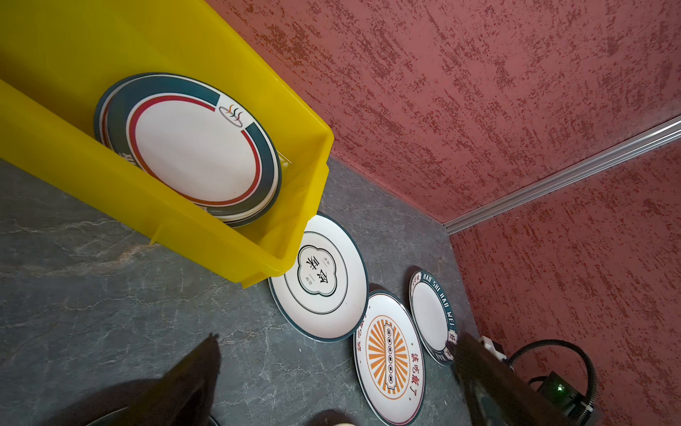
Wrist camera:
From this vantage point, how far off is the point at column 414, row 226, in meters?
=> around 0.673m
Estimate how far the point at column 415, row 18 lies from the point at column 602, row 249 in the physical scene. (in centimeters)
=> around 70.7cm
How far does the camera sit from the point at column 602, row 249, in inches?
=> around 23.8in
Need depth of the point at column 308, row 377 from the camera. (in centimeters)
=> around 29.4cm
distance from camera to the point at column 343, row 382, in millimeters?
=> around 325mm
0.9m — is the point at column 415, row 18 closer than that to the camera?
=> yes
